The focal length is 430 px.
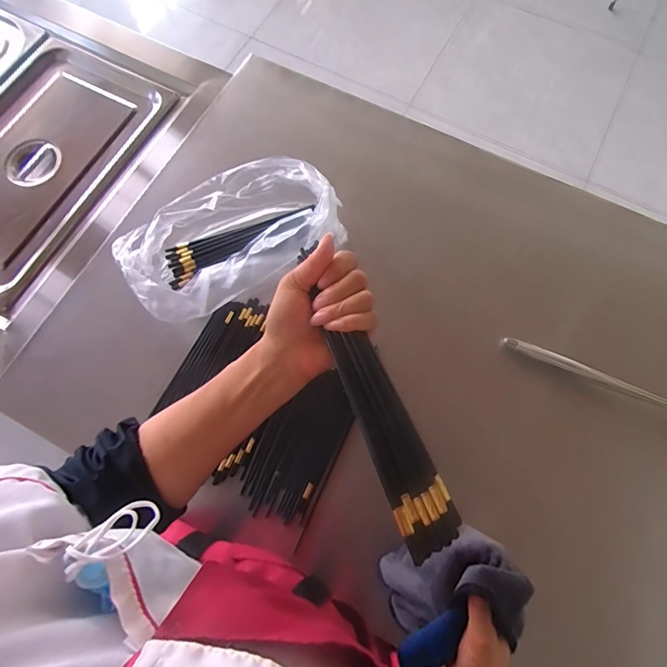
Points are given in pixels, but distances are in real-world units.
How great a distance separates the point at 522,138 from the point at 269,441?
5.513ft

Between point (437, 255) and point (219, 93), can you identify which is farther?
point (219, 93)

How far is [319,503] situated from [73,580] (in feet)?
1.325

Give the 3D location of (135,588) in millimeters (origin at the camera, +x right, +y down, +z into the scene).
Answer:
(-117, 151, 274)

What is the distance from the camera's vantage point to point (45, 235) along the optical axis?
808 millimetres

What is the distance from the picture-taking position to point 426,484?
34.2cm

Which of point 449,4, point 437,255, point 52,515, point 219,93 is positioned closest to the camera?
point 52,515

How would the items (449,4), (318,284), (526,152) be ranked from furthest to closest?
(449,4) > (526,152) > (318,284)

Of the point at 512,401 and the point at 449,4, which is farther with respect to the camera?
the point at 449,4

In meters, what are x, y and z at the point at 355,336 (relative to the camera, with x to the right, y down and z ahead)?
(0.020, 0.002, 0.375)

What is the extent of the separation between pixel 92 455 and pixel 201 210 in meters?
0.441

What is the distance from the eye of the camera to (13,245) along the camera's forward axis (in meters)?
0.815

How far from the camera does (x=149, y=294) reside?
0.638 meters

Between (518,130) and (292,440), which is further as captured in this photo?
(518,130)

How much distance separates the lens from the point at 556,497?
2.506 feet

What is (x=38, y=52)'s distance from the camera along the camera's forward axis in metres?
0.905

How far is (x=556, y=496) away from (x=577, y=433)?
122 millimetres

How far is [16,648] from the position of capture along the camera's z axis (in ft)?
0.761

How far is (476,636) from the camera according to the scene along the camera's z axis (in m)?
0.391

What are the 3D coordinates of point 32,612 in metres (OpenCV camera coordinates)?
(-0.165, 0.152, 0.256)

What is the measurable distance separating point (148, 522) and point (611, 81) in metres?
2.291

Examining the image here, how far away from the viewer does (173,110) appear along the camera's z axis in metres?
0.844

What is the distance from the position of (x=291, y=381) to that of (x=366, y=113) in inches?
25.76
